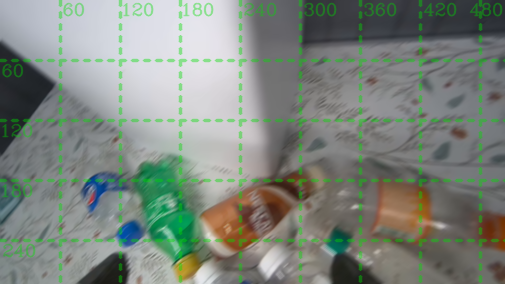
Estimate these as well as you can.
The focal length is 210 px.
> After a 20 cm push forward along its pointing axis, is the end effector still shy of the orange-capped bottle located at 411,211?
no
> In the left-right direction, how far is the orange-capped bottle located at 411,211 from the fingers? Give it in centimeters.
Something like 17.4 cm to the right.
